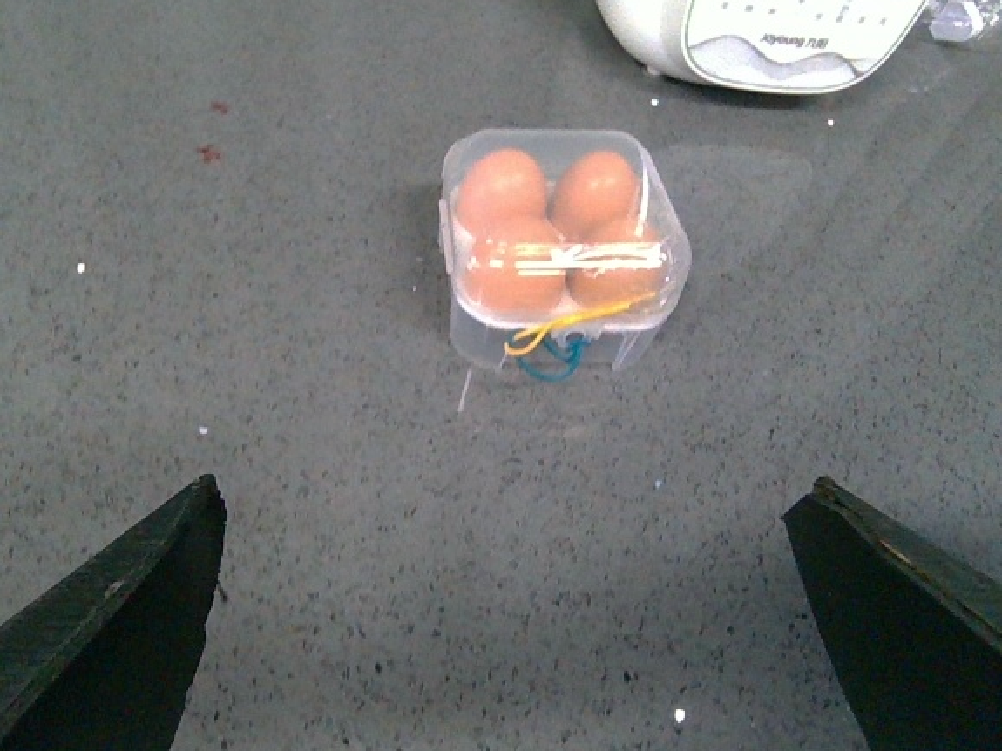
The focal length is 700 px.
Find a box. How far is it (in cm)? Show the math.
Location: (567, 250)
Opposite edges: (441, 248), (688, 251)
Size in the image = √((688 − 441)² + (251 − 248)²) = 247 px
Real size ≈ 10.1 cm
Distance = focal length × real size ÷ size in the image = 700 × 10.1 ÷ 247 = 28.6 cm
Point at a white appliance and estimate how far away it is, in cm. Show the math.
Location: (783, 11)
Opposite edges: (602, 11), (920, 11)
Size in the image = 920 − 602 = 318 px
Real size ≈ 19.4 cm
Distance = focal length × real size ÷ size in the image = 700 × 19.4 ÷ 318 = 42.7 cm
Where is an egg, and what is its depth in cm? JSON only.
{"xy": [596, 190], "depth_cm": 30.1}
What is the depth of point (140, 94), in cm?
41.5
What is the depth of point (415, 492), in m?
0.265
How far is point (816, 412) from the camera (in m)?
0.314
